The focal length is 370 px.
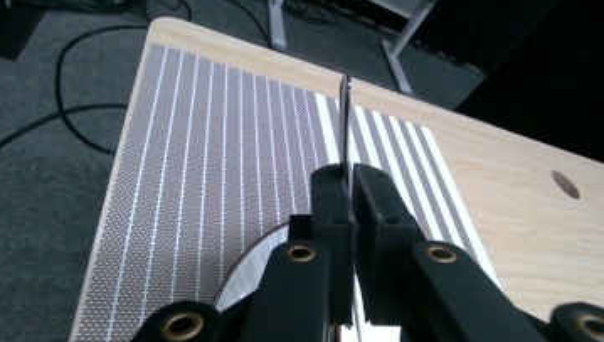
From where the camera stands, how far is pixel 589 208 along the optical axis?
483 mm

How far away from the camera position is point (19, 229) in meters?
0.765

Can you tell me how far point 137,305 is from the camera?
18.1cm

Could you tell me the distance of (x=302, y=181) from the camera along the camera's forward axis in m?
0.281

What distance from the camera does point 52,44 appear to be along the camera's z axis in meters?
1.094

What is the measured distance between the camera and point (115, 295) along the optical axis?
18.0 centimetres

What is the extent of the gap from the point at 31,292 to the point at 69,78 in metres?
0.612

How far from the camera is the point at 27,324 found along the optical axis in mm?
676

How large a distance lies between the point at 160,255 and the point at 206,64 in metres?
0.179

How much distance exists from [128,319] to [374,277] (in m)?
0.146

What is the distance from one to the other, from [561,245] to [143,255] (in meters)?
0.419

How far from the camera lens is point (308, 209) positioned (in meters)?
0.266

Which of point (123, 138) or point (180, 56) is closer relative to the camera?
point (123, 138)

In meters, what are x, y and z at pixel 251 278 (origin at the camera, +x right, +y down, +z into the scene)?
(-0.025, 0.055, 0.187)

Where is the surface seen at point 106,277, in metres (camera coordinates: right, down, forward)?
(-0.096, 0.053, 0.183)

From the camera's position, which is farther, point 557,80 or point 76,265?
point 557,80
